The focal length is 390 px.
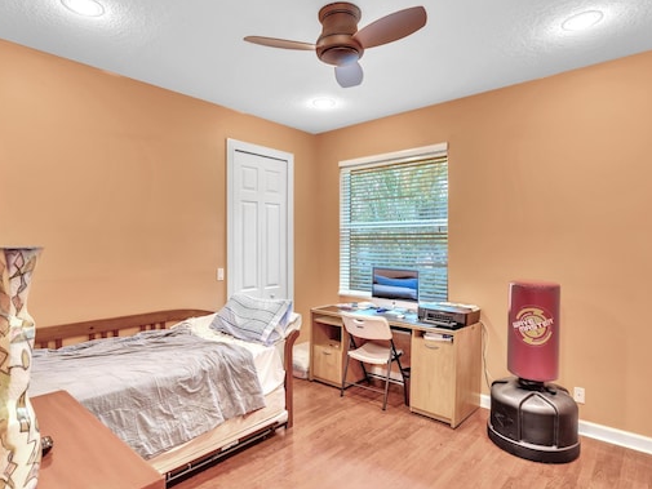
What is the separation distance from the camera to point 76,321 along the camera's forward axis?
275 cm

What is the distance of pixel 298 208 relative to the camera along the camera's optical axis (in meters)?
4.52

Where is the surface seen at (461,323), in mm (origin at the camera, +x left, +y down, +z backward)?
(-1066, 623, -3104)

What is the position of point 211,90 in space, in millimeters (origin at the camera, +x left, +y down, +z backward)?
(983, -1308, -3330)

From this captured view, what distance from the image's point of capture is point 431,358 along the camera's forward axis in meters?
3.10

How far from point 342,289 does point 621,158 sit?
2768mm

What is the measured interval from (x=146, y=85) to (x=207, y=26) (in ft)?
3.59

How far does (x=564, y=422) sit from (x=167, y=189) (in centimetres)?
339

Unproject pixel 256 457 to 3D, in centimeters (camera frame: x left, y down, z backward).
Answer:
(46, 140, -253)

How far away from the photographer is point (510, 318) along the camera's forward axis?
2803 millimetres

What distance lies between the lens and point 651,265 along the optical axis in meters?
2.70

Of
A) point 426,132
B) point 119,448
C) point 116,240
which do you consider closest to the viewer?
point 119,448

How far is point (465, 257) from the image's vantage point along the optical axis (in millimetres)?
3532

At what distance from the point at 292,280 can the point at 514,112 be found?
270cm

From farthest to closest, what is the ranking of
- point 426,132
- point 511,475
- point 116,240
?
point 426,132
point 116,240
point 511,475

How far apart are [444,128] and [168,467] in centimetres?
339

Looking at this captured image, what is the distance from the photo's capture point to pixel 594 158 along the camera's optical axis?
9.54 feet

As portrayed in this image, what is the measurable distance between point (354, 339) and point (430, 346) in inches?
35.9

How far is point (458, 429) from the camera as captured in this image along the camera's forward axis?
2982 mm

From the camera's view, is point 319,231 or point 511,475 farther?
point 319,231

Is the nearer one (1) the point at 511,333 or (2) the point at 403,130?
(1) the point at 511,333

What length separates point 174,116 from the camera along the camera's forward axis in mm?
3341

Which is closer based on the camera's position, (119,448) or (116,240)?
(119,448)
